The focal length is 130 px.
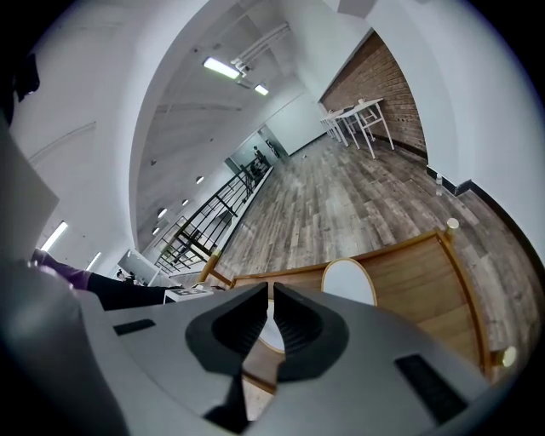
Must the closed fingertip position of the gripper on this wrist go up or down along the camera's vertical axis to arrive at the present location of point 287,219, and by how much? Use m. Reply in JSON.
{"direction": "up", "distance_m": 0.090}

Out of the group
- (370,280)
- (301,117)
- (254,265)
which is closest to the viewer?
(370,280)

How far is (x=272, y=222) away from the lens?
220.3 centimetres

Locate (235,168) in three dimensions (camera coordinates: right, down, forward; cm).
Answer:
(-167.1, -256.8, 579.2)

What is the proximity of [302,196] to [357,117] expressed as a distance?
1457 millimetres

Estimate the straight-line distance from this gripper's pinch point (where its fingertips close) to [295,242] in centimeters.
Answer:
140.7

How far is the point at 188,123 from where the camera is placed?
2954 mm

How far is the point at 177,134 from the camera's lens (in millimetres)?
3008

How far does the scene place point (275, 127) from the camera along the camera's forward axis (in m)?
4.584

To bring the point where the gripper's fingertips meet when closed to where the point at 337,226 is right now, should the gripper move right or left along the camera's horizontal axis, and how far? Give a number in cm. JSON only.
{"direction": "right", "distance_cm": 68.3}

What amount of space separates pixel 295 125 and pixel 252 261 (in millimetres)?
5297

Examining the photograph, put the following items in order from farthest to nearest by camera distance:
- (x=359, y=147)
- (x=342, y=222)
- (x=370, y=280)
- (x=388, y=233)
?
(x=359, y=147), (x=342, y=222), (x=388, y=233), (x=370, y=280)

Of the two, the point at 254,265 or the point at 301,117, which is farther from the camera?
the point at 301,117

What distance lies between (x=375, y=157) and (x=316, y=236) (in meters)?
1.590

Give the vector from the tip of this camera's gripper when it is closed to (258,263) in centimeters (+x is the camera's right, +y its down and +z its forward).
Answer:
(-14.9, 49.7, 153.4)

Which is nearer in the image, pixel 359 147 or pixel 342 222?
pixel 342 222

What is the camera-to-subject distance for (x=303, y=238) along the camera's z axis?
143.2cm

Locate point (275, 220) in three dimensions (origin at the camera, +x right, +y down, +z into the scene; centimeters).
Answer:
(8.8, -2.7, 219.5)

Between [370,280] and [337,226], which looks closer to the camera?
[370,280]

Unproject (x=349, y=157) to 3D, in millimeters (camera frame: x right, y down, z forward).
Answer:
(1468, -1184, 2025)

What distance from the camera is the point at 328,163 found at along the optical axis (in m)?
2.453

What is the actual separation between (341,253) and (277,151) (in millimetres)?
5360

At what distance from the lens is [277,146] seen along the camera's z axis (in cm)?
504.8

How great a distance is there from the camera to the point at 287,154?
5.171m

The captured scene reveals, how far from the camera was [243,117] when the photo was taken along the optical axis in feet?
15.217

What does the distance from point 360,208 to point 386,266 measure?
119.7cm

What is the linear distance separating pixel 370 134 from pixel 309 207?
1.998 metres
